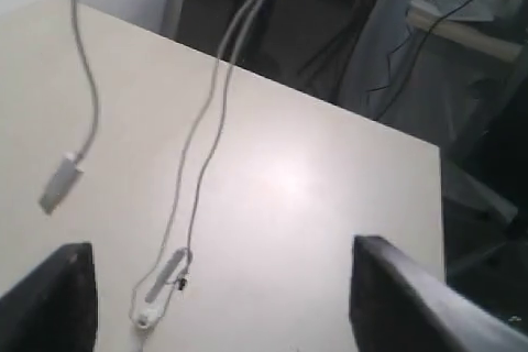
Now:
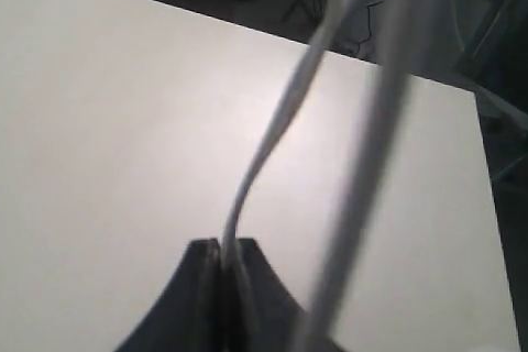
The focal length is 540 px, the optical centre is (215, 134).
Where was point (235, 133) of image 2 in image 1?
[242, 143]
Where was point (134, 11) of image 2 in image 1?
[172, 53]
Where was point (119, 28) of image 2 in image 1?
[159, 62]
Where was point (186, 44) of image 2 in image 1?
[210, 80]
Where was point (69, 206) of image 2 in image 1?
[114, 168]
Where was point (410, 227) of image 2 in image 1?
[369, 223]
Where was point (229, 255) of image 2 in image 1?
on the gripper
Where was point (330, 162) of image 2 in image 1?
[313, 173]
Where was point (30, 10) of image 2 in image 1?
[93, 41]
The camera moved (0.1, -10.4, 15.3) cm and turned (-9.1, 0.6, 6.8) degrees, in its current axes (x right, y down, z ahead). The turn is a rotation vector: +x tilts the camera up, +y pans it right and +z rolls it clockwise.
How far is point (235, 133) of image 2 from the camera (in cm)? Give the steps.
In image 1: (242, 143)
Lens distortion: small
With the camera's turn undone = (242, 143) rotated by (9.1, -0.6, -6.8) degrees = (232, 54)
Parallax in y = 54 - 133 = -79 px
Pixels from centre = 54 - 134 = -80 px
Depth = (focal length * move down - pixels from centre * move ahead) / parallax = (540 * (-10.4) - (-80) * 15.3) / (-79) = (-5616 - (-1224)) / (-79) = -4392 / (-79) = 55.6 cm
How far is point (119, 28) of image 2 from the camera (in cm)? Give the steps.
In image 1: (159, 62)
Lens distortion: small
With the camera's turn undone = (159, 62) rotated by (9.1, -0.6, -6.8) degrees = (138, -20)
Parallax in y = -20 - 28 = -48 px
Pixels from centre = -20 - 134 = -154 px
Depth = (focal length * move down - pixels from centre * move ahead) / parallax = (540 * (-10.4) - (-154) * 15.3) / (-48) = (-5616 - (-2356.2)) / (-48) = -3259.8 / (-48) = 67.9 cm
